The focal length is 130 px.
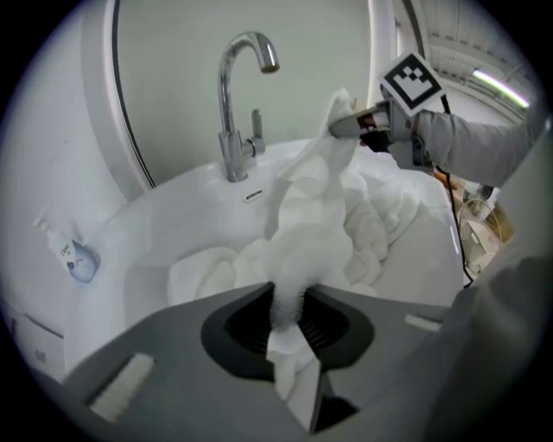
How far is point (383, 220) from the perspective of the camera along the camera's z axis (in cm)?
26.7

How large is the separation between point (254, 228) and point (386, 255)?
28.3 centimetres

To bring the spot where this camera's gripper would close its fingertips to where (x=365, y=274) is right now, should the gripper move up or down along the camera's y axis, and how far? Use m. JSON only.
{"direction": "down", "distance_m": 0.049}

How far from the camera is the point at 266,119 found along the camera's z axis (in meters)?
0.433

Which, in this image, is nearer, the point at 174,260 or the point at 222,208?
the point at 174,260

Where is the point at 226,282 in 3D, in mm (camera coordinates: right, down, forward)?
(-80, 99, 181)

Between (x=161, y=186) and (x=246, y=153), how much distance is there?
21.2 centimetres

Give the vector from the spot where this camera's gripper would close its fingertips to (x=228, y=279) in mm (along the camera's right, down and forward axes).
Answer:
(-87, 42, 77)

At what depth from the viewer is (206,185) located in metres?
0.270

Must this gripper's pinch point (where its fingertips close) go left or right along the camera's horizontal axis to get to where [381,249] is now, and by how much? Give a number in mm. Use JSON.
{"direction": "right", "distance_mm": 201}

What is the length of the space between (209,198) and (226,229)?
0.078 m

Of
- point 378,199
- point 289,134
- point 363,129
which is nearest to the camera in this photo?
point 363,129

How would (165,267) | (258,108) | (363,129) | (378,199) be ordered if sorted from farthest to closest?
(258,108) > (378,199) > (165,267) > (363,129)

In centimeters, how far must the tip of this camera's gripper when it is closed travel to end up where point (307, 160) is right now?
16.2

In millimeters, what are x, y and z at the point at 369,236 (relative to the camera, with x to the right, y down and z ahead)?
(189, 37, 237)

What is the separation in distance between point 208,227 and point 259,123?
0.250m

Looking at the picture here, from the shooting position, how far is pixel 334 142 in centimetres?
17.5

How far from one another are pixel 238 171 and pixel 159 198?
0.621 feet

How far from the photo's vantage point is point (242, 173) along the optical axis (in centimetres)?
28.6

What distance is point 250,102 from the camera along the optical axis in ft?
1.179

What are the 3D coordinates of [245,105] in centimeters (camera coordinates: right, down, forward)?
(-11.3, -39.5, 35.9)

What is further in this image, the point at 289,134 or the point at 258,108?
the point at 289,134

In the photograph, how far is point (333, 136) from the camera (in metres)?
0.177

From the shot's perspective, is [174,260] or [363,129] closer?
[363,129]

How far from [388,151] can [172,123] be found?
541mm

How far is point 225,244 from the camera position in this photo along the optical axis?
0.751 feet

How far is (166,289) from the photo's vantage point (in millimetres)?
163
